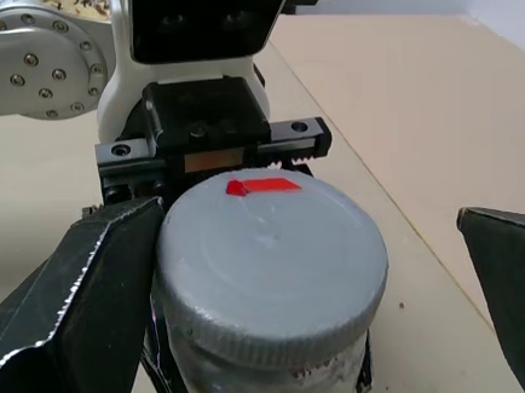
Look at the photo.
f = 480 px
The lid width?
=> around 1.7 inches
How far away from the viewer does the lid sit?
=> around 3.5 inches
